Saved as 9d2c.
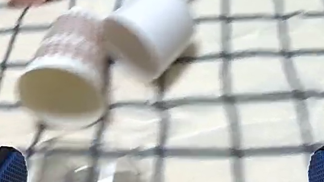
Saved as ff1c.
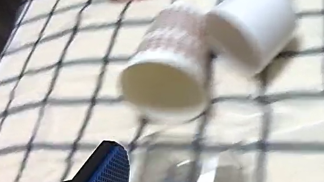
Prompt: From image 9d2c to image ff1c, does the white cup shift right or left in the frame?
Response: right

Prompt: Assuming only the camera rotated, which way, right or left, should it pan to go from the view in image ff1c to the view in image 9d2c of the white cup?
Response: right

